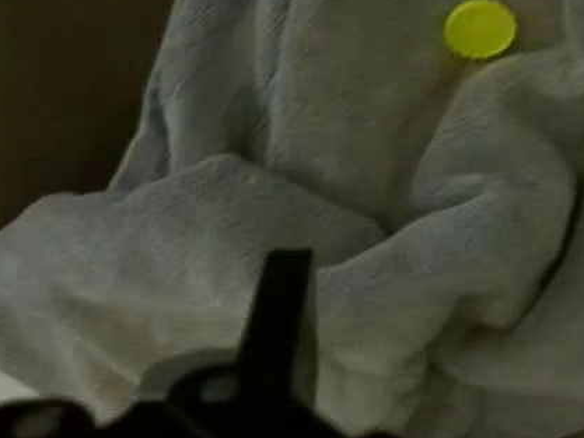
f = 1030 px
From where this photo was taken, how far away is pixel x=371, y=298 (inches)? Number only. 17.5
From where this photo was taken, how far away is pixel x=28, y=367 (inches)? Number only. 20.9
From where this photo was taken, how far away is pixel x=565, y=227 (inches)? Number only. 18.6
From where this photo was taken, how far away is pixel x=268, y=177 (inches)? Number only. 18.2
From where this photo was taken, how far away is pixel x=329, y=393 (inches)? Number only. 19.5
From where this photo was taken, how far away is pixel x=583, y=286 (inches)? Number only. 19.0
